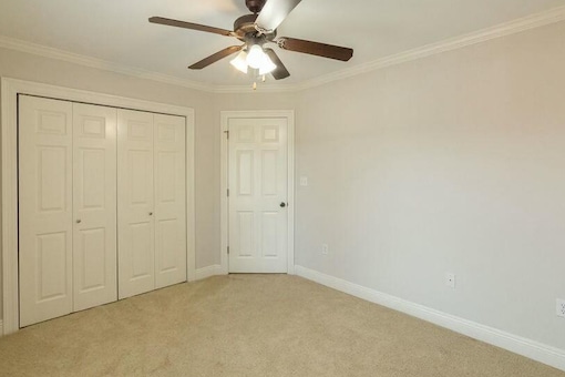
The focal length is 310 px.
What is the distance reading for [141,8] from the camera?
6.52 ft

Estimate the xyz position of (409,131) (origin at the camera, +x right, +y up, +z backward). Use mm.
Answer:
(1149, 527, -2991)

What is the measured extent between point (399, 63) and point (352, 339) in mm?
2454

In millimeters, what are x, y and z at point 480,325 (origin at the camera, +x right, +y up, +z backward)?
(1533, -1069, -2626)

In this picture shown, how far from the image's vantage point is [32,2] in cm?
185

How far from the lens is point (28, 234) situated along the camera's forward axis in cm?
249

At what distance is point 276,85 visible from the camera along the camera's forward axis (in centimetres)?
383

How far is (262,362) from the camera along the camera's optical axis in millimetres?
2173

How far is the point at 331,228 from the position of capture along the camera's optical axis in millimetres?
3627

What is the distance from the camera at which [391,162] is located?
10.2 ft

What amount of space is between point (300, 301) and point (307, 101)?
88.5 inches

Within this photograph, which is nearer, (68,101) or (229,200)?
(68,101)

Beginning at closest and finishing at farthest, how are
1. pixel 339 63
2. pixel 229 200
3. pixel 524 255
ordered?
pixel 524 255 < pixel 339 63 < pixel 229 200

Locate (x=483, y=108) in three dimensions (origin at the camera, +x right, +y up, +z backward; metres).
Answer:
(1.54, 0.63, -2.57)

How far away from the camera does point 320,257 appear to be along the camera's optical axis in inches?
147

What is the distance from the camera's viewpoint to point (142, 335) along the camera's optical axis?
2447mm

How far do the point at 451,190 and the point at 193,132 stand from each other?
2.70 m

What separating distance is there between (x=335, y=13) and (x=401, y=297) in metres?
2.52

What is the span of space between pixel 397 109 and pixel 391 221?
1066mm

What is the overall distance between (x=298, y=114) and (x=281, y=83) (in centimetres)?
42

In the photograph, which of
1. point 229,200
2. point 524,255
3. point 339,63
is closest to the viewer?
point 524,255

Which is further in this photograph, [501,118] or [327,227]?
[327,227]
